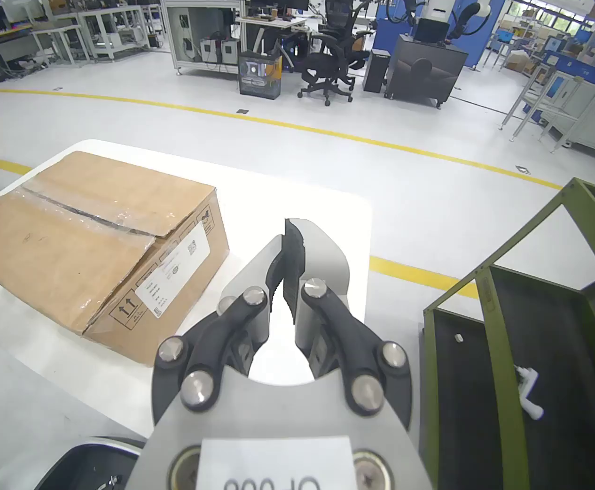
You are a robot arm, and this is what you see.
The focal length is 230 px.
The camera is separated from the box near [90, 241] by 25.6 centimeters.
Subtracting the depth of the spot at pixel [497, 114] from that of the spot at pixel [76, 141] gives -146.2 centimeters.
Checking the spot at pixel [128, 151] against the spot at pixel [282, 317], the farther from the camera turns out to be the spot at pixel [128, 151].
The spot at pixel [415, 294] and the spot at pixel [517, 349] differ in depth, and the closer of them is the spot at pixel [517, 349].
